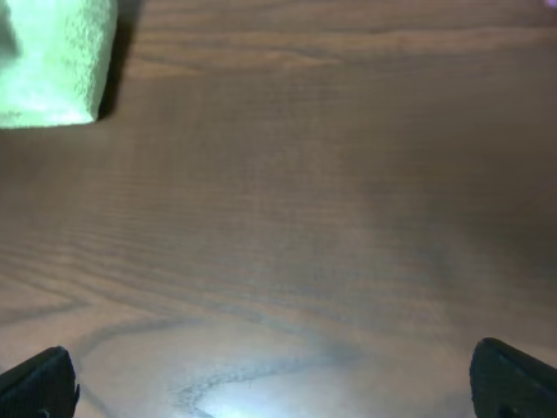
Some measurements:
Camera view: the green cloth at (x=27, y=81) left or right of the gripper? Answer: The answer is left.
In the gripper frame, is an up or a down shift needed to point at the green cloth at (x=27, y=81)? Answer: You'd move up.
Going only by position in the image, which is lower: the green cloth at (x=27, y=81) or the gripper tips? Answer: In the image, the gripper tips appear lower than the green cloth at (x=27, y=81).
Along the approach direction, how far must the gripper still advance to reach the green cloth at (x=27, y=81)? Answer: About 26.6 centimeters, forward only.
